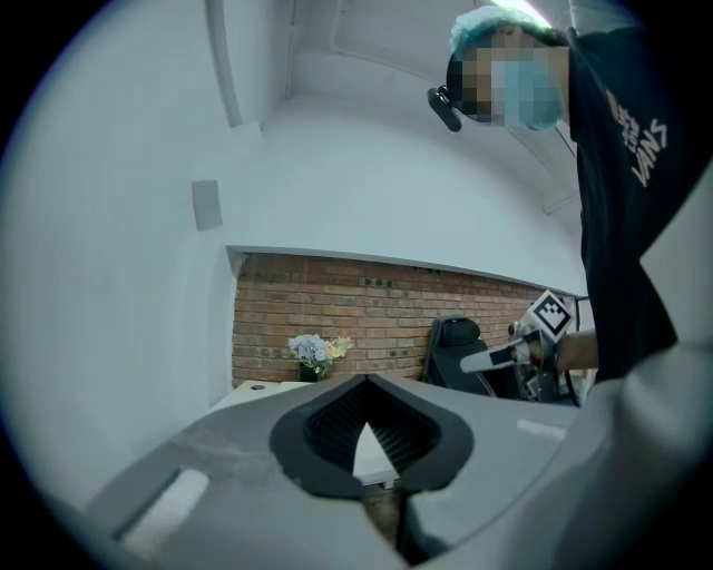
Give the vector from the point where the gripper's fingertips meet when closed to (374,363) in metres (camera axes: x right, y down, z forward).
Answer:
(0.074, 0.349, 0.753)

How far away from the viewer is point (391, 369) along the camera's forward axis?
34.45 inches

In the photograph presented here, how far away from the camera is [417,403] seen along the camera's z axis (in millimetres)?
67

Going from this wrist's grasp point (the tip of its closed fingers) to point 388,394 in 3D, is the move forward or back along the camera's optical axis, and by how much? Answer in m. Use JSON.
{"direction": "back", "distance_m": 0.029}

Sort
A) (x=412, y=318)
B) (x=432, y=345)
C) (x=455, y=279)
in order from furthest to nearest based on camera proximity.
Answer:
1. (x=455, y=279)
2. (x=412, y=318)
3. (x=432, y=345)

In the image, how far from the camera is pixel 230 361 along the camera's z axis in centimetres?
68.6

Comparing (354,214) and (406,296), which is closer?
(354,214)

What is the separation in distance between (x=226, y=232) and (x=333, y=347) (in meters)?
0.73

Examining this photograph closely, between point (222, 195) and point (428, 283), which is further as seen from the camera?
point (428, 283)

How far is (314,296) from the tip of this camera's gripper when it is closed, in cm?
79.2

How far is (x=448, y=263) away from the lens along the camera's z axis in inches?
35.89

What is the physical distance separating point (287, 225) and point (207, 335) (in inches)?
23.93

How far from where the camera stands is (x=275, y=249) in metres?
0.75

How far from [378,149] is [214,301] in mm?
1308

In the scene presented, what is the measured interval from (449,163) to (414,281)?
42.44 inches

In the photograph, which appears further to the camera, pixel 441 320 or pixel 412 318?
pixel 412 318

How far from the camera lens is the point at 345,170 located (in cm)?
86.1

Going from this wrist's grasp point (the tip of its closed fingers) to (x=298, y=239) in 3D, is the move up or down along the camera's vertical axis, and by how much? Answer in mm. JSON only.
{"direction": "up", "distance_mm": 283}

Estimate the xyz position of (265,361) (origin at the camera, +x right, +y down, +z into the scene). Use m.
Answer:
(-0.469, 0.361, 0.741)

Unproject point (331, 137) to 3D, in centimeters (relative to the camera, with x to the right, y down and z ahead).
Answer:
(-18.8, -101.3, 89.0)

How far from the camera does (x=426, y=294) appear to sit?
1009 millimetres

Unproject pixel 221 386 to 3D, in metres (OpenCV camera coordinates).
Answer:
(-0.644, 0.456, 0.586)

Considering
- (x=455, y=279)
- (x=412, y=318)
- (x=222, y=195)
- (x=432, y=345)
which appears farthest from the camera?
(x=455, y=279)

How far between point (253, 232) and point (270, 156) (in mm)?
525

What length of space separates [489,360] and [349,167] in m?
1.09

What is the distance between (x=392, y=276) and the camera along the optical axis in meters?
0.98

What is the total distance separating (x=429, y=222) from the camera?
927 millimetres
